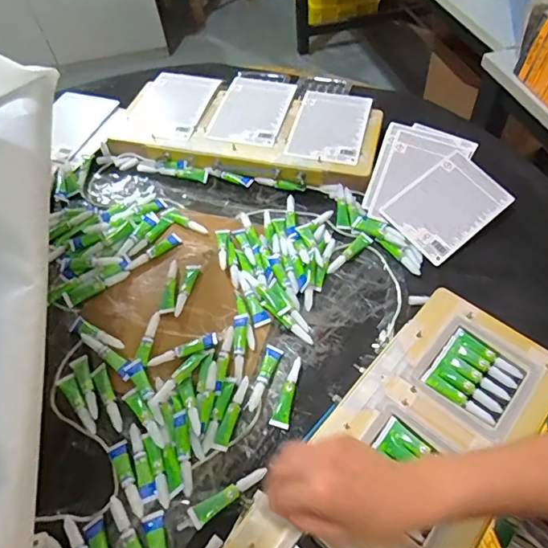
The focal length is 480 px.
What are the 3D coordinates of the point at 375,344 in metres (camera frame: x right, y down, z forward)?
(0.119, 0.081, 0.557)

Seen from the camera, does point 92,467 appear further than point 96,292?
No

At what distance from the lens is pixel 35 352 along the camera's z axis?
0.449m

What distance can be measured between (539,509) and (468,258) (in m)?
0.353

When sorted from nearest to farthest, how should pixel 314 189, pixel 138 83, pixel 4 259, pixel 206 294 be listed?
pixel 4 259, pixel 206 294, pixel 314 189, pixel 138 83

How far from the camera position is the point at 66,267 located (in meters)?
0.657

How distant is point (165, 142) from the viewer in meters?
0.773

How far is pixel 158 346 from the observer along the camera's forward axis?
589mm

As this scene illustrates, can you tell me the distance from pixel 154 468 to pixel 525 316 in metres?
0.463

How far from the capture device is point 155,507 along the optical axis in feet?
1.595

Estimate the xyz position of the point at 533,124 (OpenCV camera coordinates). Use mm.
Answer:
(478, -276, 846)

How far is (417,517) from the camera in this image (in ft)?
1.207

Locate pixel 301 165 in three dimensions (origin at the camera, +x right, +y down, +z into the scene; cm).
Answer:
(4.3, -16.5, 72.4)

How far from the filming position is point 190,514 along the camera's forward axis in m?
0.483

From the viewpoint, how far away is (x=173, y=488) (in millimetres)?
495

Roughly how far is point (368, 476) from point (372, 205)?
0.407 meters

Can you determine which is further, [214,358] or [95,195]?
[95,195]

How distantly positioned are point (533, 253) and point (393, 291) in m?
0.211

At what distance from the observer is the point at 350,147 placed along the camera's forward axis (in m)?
0.732

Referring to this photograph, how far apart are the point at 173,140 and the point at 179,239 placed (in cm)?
18.8

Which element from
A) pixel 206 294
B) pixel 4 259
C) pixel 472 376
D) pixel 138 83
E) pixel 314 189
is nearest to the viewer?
pixel 4 259

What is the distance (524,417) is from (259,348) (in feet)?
0.967

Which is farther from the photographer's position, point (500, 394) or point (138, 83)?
point (138, 83)
